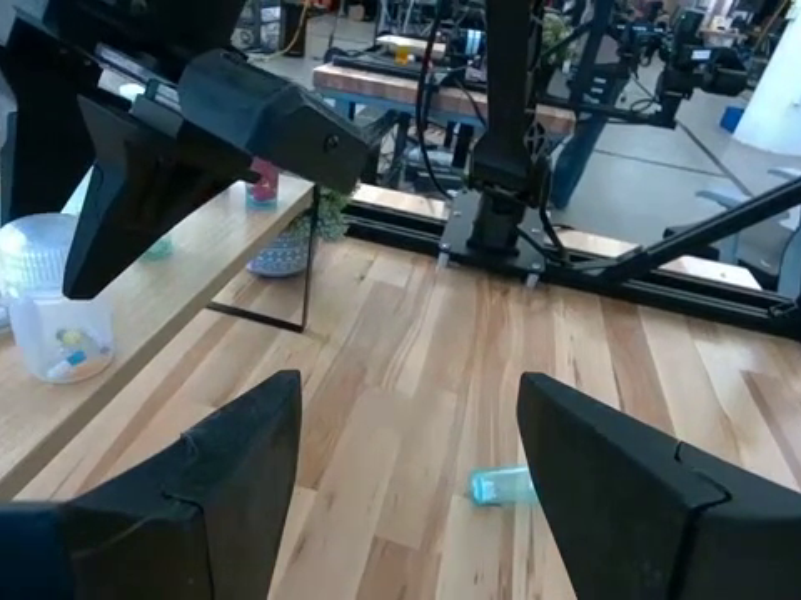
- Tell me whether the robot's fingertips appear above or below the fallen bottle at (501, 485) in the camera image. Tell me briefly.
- The robot's fingertips appear above the fallen bottle at (501, 485) in the camera image.
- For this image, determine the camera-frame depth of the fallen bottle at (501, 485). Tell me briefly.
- Roughly 36.9 cm from the viewpoint.
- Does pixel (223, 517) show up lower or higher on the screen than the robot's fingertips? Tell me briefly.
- In the image, pixel (223, 517) appears lower than the robot's fingertips.
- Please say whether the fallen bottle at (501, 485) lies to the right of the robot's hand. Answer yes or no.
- Yes.
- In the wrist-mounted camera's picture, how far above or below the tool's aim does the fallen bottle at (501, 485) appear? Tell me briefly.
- 18.7 cm down relative to the gripper axis.
